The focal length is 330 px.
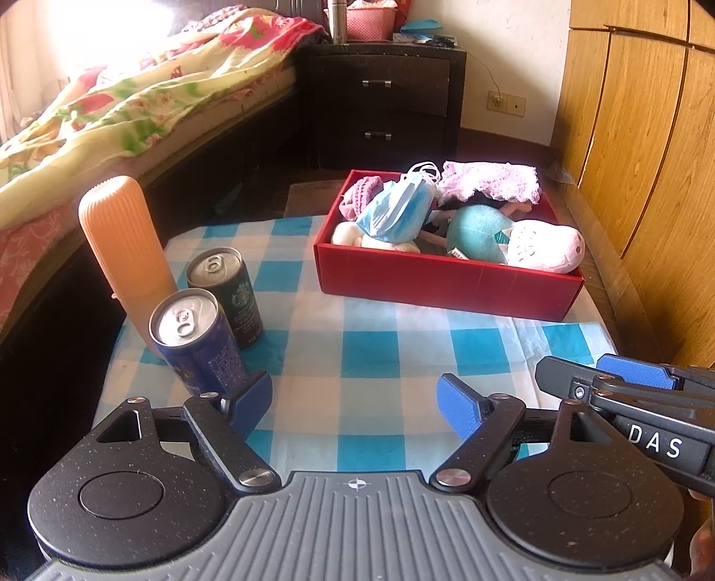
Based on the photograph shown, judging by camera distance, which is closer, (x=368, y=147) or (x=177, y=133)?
(x=177, y=133)

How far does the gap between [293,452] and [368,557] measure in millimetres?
235

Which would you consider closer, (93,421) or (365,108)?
(93,421)

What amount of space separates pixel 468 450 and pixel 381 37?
1.29 metres

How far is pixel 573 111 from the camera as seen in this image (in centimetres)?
90.1

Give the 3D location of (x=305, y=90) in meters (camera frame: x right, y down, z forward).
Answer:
(-0.174, -0.727, 0.963)

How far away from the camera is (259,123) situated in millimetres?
810

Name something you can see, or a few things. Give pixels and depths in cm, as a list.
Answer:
- blue face mask [397, 210]: 31.7 cm
- red box [437, 282]: 33.3 cm
- orange ribbed bottle [120, 242]: 20.8 cm
- dark nightstand [384, 98]: 93.1 cm
- blue can [196, 340]: 19.5 cm
- bed [111, 112]: 40.1 cm

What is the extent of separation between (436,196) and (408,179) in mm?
64

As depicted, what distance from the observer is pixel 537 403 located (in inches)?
10.78

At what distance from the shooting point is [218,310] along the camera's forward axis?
8.31 inches

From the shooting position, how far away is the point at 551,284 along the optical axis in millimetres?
300

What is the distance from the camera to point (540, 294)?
1.026 feet

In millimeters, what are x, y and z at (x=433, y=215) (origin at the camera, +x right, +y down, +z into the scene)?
(93, -107, 389)

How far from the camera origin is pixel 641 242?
55.0 centimetres

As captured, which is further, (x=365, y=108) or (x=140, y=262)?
(x=365, y=108)

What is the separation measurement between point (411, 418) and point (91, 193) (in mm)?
323

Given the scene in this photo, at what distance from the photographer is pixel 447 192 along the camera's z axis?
0.37m
